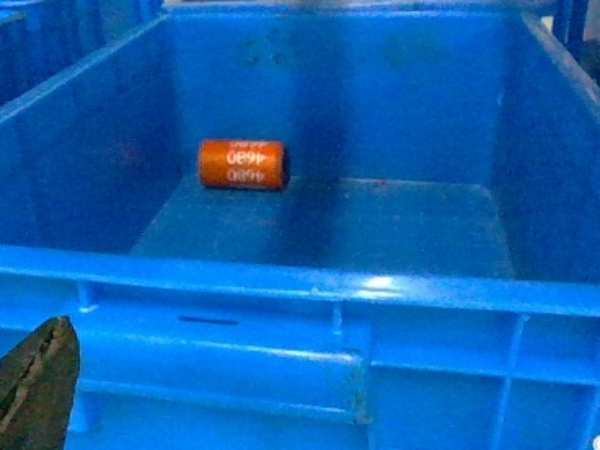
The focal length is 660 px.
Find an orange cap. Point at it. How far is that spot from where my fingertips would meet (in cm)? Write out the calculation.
Where the fingertips would meet: pixel (310, 374), depth ≈ 10.1 cm
Orange cap: pixel (230, 163), depth ≈ 60.4 cm
Ahead = object depth − fingertip depth = 60.4 − 10.1 = 50.3 cm
Right of the fingertips ≈ -2.9 cm
Down from the fingertips ≈ -8.1 cm
Straight-line distance = √(ahead² + right² + down²) = √(50.3² + (-2.9)² + (-8.1)²) = 51.0 cm
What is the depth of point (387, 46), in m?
0.561
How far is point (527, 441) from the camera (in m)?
0.208
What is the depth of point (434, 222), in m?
0.552
